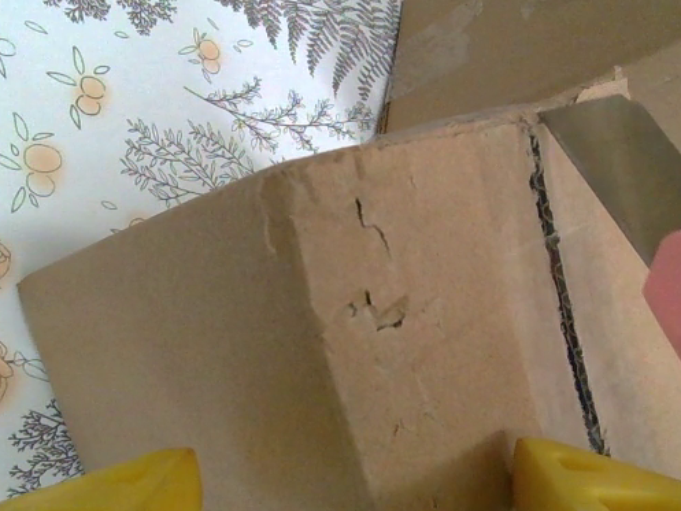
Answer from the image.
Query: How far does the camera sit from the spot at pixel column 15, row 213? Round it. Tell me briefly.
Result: Maybe 8 in.
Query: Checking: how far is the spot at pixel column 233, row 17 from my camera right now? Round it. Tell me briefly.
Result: Looks like 11 in.
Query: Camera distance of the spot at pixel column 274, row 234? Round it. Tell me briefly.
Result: Looks like 3 in.
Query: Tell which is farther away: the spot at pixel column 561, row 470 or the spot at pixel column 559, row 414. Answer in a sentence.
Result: The spot at pixel column 559, row 414 is farther.
